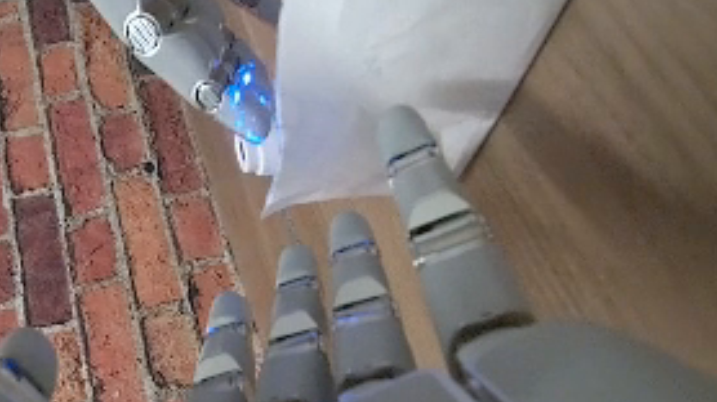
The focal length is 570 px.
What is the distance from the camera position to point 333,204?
1.236 ft

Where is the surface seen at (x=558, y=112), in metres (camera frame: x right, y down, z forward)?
(0.055, -0.023, 0.200)

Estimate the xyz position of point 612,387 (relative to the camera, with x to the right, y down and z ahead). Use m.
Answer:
(0.026, 0.019, 0.072)

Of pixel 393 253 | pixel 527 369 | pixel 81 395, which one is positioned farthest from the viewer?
pixel 81 395

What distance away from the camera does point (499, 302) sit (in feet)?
0.33

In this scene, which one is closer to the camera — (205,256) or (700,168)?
(700,168)

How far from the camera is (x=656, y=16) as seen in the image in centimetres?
16.8

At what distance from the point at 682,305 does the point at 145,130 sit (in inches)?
29.14

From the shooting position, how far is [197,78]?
0.20 m

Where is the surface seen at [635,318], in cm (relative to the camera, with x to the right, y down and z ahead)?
(7.3, 3.2, 18.9)

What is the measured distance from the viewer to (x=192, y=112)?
0.79 m

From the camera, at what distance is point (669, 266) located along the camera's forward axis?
17.6 cm

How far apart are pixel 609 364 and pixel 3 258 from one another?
0.75m

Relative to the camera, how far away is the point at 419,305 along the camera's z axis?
0.30 meters

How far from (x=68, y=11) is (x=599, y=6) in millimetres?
902

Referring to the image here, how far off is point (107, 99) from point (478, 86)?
74.0 cm

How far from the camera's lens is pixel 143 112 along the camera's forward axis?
2.663 ft

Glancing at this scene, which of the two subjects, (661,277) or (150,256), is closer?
(661,277)

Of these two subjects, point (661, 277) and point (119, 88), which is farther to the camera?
point (119, 88)

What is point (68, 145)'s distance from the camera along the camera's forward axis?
753 millimetres

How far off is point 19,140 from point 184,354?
384 mm

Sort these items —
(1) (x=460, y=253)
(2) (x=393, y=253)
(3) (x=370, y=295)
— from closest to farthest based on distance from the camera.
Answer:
(1) (x=460, y=253) → (3) (x=370, y=295) → (2) (x=393, y=253)
